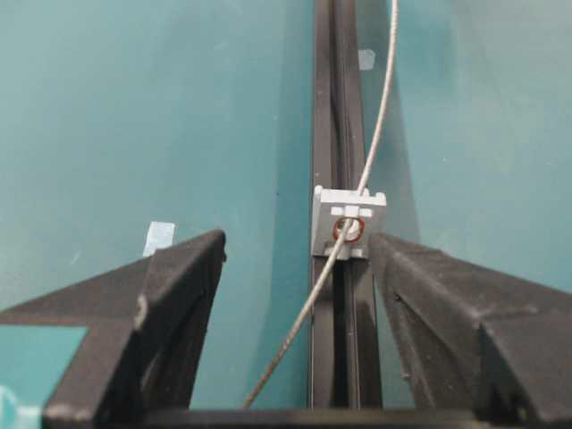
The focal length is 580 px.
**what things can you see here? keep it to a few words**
gripper fingers, pale cable, whitish clip, dark rail, teal surface

**Checking: how far is the spot at (82, 24) from my camera right now (inches)? Answer in JSON.**
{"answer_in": 12.9}

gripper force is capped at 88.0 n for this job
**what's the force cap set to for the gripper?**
88.0 n

**Please compute the straight-line distance between the point at (349, 207) and the spot at (446, 65). (Unit: inches) Answer in JSON.**
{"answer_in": 7.3}

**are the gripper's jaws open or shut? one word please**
open

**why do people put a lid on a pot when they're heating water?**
a lid traps heat and steam so the water boils faster.

**how much behind the point at (349, 207) is the spot at (126, 191)
(Unit: inches) Answer in JSON.**
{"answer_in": 3.2}

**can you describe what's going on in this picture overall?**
a dark two-fingered gripper is reaching in from the bottom of the view over a teal surface. between its fingers, a thin pale cable passes over a small whitish clip-like block sitting on a long dark rail. a couple of small pale patches are also visible on the surface.

